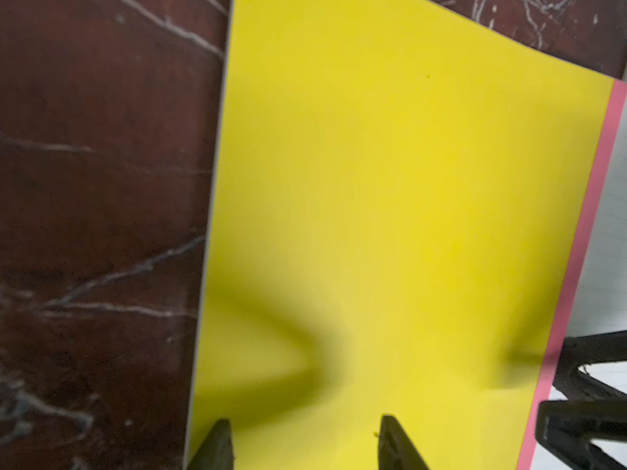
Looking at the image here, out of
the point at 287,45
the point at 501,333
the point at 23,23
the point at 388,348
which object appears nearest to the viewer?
the point at 23,23

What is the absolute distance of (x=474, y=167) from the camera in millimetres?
125

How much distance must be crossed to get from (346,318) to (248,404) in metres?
0.034

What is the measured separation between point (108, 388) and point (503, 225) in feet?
0.425

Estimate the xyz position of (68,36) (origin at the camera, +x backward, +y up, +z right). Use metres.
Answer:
(-0.067, 0.034, -0.045)

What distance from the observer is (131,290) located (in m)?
0.083

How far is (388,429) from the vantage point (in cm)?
9.0

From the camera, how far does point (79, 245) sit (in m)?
0.076

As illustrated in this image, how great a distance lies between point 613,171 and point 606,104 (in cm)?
3.0

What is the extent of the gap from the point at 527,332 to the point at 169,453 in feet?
0.454

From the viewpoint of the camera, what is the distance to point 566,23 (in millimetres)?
134

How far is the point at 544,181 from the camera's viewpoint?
14.5cm

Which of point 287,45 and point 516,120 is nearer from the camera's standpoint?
point 287,45

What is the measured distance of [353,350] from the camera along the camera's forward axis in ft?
0.380

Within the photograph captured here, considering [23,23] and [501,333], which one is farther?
[501,333]

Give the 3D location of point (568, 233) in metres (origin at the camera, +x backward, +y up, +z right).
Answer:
(-0.161, 0.001, 0.105)

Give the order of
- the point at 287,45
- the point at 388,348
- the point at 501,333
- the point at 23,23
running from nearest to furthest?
the point at 23,23 < the point at 287,45 < the point at 388,348 < the point at 501,333

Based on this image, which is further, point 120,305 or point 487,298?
point 487,298

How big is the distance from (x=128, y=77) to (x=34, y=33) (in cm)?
1.6

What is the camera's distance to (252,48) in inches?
3.27

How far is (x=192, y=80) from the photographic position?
0.259 ft

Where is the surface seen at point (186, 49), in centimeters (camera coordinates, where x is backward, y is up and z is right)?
(-7.7, 3.6, -2.6)
